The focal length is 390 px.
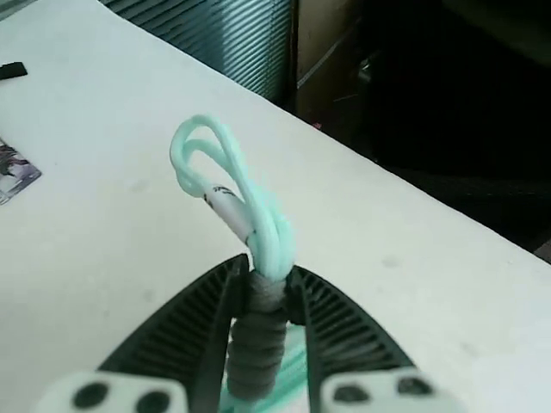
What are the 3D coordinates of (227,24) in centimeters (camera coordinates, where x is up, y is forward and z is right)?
(48.9, 104.5, -15.4)

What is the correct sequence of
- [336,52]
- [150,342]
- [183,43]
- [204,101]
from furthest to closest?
[336,52] → [183,43] → [204,101] → [150,342]

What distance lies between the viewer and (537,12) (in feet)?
1.284

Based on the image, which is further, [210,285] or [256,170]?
[256,170]

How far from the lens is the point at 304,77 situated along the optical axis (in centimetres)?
139.1

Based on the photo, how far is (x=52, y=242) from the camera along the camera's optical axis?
395mm

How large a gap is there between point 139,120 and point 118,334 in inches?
10.59

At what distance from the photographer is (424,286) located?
0.419m

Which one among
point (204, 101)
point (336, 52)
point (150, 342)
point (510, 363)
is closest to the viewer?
point (150, 342)

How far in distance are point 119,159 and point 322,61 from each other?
1.126m

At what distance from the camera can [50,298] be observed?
36.5 cm

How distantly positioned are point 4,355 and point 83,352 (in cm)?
6.6

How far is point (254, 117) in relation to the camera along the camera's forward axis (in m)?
0.525

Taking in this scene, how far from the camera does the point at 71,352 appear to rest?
13.45 inches

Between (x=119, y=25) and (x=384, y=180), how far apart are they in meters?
0.465

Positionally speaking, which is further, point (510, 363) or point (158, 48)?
point (158, 48)

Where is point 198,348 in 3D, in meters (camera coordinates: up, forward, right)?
(-0.033, 0.092, -0.020)

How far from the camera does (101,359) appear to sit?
0.342m

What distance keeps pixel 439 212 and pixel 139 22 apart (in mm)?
702

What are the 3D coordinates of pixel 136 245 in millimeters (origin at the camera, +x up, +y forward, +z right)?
(-40, 404, -155)

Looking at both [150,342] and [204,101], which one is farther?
[204,101]

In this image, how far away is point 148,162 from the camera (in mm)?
463

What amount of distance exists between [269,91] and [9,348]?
1.184 metres
